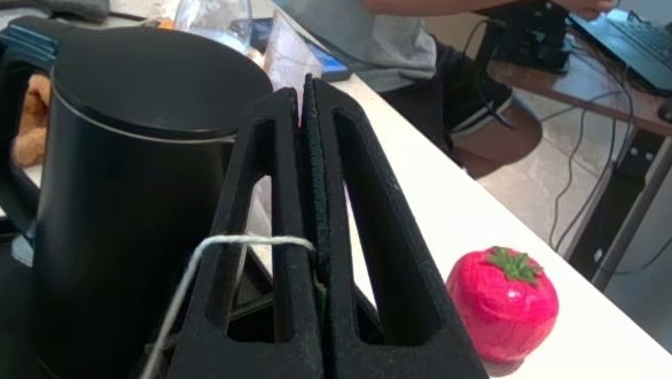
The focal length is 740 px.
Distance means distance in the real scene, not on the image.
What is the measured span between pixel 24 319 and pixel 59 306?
0.229ft

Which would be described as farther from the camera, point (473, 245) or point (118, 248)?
point (473, 245)

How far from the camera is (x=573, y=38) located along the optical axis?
4.451 feet

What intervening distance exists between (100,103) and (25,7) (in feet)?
1.95

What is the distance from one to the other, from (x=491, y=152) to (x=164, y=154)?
121.5 centimetres

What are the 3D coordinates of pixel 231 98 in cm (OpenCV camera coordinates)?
(-5.6, -4.9, 38.7)

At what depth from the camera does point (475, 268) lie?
529mm

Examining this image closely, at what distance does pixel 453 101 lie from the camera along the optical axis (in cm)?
149.6

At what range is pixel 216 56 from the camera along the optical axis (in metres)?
0.42

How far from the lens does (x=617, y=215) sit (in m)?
1.40

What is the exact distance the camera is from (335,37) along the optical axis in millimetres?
1212

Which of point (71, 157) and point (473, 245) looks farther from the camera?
point (473, 245)

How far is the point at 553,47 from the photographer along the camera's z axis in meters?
1.21

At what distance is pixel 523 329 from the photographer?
0.51 m

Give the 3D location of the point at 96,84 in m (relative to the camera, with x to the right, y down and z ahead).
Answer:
(-0.122, -0.054, 0.364)

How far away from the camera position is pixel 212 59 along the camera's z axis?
41.9cm

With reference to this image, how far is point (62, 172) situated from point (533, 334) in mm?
319

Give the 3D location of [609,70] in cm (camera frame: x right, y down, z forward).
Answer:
(44.9, -20.0, 128.3)

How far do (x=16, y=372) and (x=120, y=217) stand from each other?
5.37 inches

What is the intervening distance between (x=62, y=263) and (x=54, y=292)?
23 mm
